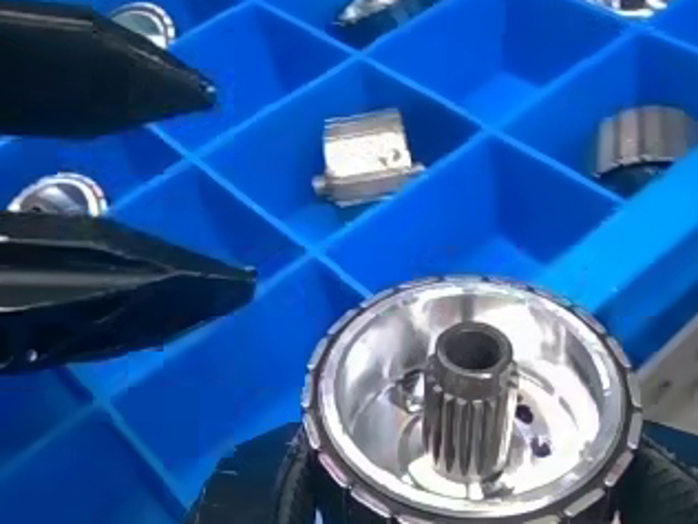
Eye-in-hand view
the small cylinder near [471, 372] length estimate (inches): 0.6
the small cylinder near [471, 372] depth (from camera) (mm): 86
